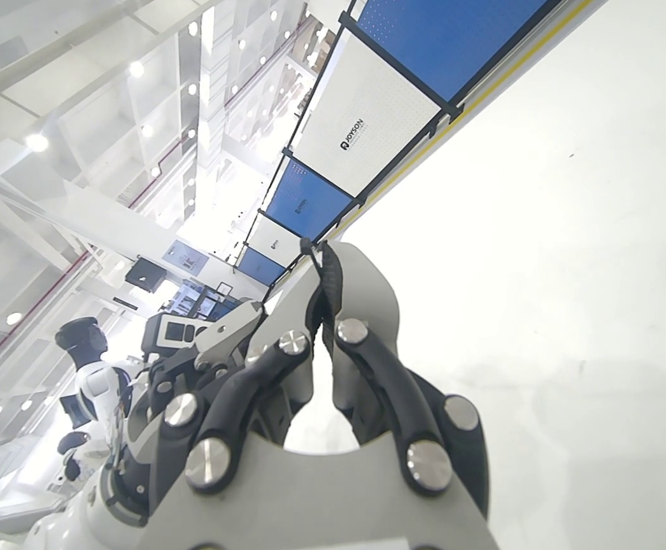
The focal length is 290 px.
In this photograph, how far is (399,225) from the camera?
458 millimetres

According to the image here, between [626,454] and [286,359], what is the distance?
0.157 meters

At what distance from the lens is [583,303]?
0.165 m

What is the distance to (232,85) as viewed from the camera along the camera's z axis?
498.0 cm

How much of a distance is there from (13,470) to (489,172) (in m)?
6.829

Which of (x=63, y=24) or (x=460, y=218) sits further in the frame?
(x=63, y=24)

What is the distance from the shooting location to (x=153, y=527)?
0.179 feet

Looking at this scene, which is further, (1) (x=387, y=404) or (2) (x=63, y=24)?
(2) (x=63, y=24)

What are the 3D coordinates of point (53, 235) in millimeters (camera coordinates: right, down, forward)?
(-3618, -526, 3813)

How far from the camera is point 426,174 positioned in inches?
18.01

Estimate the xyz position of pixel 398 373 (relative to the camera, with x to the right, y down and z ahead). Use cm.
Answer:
(1.8, 2.6, 7.6)

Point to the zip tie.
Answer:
(307,246)

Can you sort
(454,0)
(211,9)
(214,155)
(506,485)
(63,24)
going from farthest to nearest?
1. (214,155)
2. (211,9)
3. (63,24)
4. (454,0)
5. (506,485)

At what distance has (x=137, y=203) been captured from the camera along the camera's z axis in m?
4.632

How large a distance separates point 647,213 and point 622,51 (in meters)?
0.180

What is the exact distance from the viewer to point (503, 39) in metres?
1.211

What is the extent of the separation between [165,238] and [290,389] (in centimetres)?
407.3

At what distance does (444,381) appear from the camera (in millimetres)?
231
